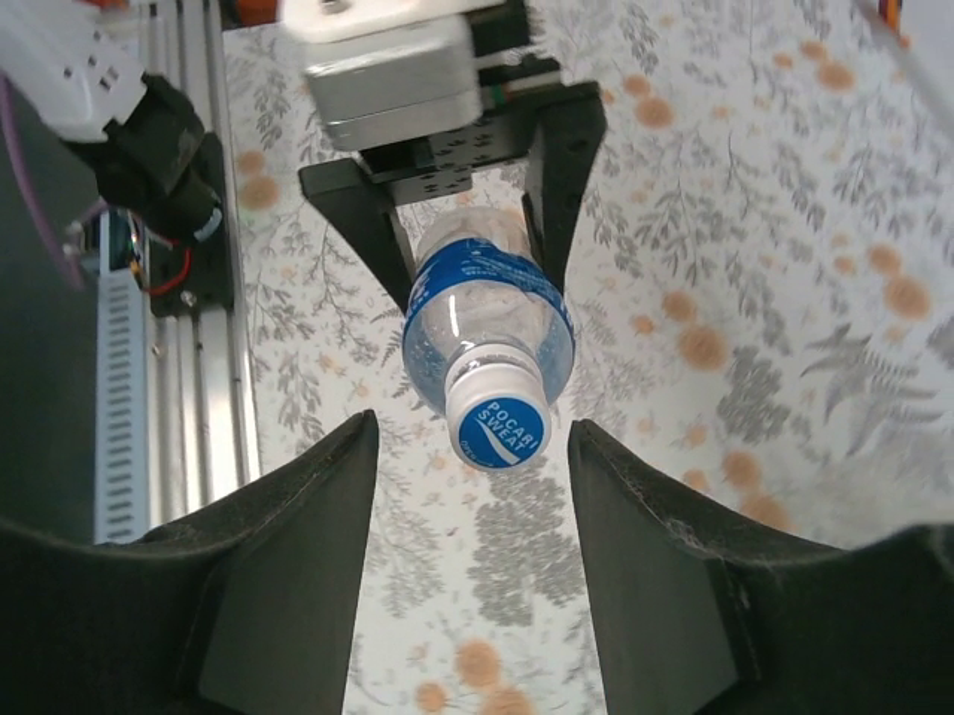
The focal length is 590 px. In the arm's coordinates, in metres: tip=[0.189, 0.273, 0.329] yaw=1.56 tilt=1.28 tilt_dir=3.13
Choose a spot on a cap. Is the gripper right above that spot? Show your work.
Cap: at (500, 426)
Where the gripper would land: (473, 446)
Offset right in the picture ≈ 0.007 m
Offset up in the picture ≈ 0.005 m
Picture right, in the arm's axes = (cos(yaw), sin(yaw)) = (cos(1.56), sin(1.56)) = (0.011, 1.000)
Picture up, in the arm's axes = (-sin(yaw), cos(yaw)) = (-1.000, 0.011)
Move = offset right · picture right + offset up · picture up = 0.007 · (0.011, 1.000) + 0.005 · (-1.000, 0.011) = (-0.005, 0.007) m
Goal = tip + move = (0.189, 0.273) + (-0.005, 0.007) = (0.184, 0.280) m
Length of the move = √((-0.005)² + 0.007²) = 0.009 m
Lined up (within 0.02 m)? 0.009 < 0.02, so yes
